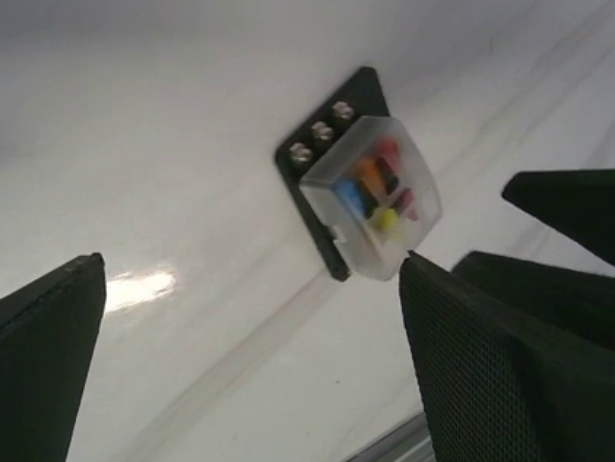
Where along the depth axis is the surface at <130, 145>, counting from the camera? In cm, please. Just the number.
19.6
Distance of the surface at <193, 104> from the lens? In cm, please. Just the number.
20.9
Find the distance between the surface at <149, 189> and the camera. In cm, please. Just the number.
20.6
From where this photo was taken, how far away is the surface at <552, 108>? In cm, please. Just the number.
42.3
